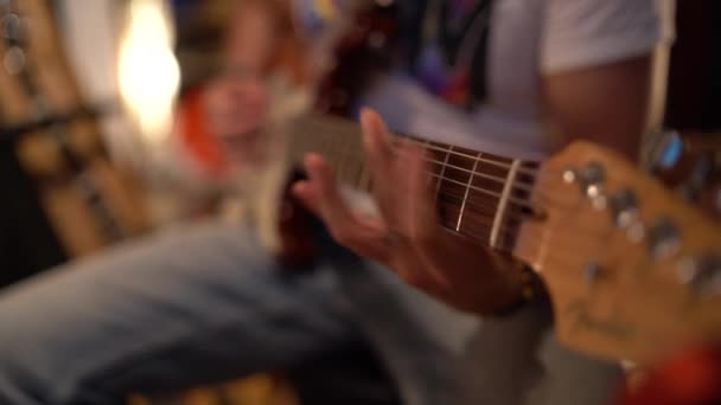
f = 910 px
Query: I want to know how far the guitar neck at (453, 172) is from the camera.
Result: about 55.7 cm
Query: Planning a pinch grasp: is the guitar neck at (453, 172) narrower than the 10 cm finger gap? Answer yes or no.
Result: yes
